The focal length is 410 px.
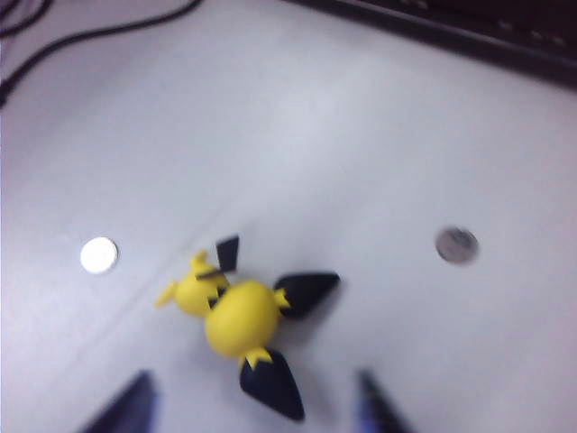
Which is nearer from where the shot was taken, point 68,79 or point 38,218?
point 38,218

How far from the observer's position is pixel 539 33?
21.2 centimetres

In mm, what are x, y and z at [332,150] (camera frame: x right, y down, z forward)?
(21, -35, 220)

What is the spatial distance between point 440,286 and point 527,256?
0.140 ft

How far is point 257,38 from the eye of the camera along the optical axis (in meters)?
0.252

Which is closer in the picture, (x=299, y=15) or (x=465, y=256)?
(x=465, y=256)

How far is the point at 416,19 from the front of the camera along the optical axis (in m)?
0.227

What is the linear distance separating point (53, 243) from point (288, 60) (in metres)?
0.165

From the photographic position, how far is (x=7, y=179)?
234 mm

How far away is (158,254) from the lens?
8.21 inches

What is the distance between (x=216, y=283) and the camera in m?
0.177

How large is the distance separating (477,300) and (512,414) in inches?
1.85

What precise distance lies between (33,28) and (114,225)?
164 mm

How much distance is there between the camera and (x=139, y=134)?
0.236 meters

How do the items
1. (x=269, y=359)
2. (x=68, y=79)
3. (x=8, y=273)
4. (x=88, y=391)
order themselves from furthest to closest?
(x=68, y=79) > (x=8, y=273) > (x=88, y=391) > (x=269, y=359)

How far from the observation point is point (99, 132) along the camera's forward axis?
0.239 m

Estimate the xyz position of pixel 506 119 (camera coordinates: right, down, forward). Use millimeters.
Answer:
(111, -50, 216)
